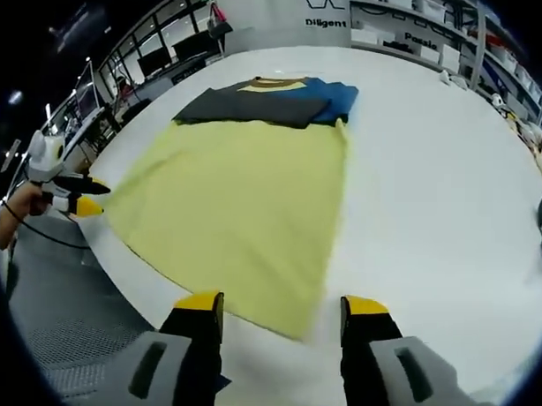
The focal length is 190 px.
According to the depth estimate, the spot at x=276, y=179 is 18.5 centimeters from the camera.
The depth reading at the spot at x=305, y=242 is 14.2 centimeters.
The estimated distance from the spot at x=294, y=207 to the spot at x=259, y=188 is 4.2 centimeters.
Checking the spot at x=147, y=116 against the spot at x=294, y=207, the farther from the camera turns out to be the spot at x=147, y=116.
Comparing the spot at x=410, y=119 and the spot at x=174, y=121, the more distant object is the spot at x=174, y=121.
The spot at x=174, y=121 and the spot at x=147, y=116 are 25.4 centimeters apart.
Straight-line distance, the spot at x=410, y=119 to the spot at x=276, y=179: 25.0 centimeters.
